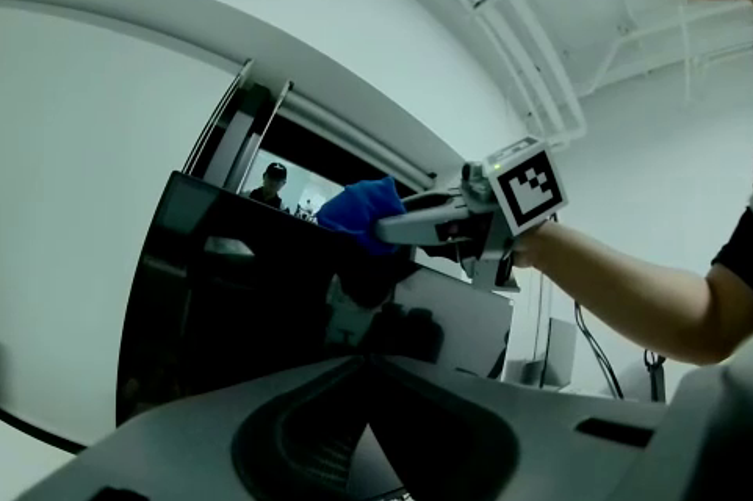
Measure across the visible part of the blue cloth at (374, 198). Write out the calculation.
Real span ≈ 7.4 cm
Opposite edges: (354, 236), (387, 177)
Span in the image = √((387 - 354)² + (236 - 177)²) = 68 px
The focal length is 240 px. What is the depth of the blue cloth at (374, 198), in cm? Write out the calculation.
Distance from the camera = focal length · real span / span in the image = 240 · 7.4 / 68 = 26.1 cm
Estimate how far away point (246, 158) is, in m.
0.650
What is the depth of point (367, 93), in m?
0.664
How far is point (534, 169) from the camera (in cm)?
17.3
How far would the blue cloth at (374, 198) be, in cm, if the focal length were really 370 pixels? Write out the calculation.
Distance from the camera = focal length · real span / span in the image = 370 · 7.4 / 68 = 40.3 cm
